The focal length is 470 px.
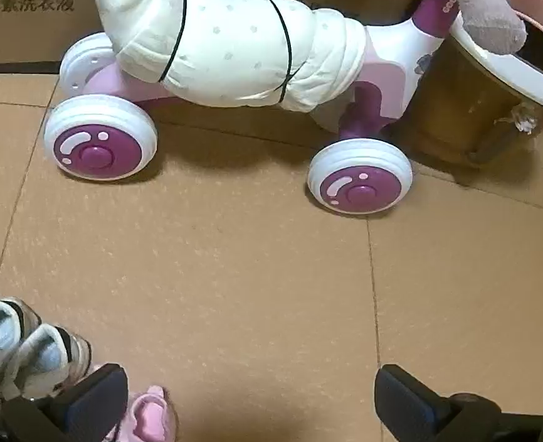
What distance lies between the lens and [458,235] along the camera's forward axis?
72.4cm

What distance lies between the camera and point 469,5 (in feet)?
1.144

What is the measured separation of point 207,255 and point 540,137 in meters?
0.854

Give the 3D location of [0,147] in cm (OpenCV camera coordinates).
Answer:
(-36.8, -10.8, 55.9)

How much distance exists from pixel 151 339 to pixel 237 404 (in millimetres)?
123

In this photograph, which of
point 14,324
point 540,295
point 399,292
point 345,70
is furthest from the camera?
point 540,295

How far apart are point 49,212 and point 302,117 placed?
1.348ft

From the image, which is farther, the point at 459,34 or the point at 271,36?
the point at 459,34

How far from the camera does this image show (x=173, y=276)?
550 mm

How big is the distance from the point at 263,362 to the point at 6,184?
399 mm

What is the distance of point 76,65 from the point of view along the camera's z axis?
0.535 metres

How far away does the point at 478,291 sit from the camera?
0.684 m

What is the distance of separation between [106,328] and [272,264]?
0.733 feet

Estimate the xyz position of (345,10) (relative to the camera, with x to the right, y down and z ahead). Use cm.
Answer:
(10.2, -28.8, 58.8)

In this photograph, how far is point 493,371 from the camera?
24.58 inches

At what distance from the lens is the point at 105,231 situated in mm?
550

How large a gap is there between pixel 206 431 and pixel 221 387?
0.055 meters

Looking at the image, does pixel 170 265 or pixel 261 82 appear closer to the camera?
pixel 261 82

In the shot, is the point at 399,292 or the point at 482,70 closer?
the point at 482,70

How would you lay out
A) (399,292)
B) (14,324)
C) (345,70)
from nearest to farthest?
(14,324), (345,70), (399,292)

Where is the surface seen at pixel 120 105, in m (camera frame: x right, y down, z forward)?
(-0.163, -0.128, 0.482)

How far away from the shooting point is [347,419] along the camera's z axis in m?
0.527

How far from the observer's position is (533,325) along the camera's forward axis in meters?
0.692
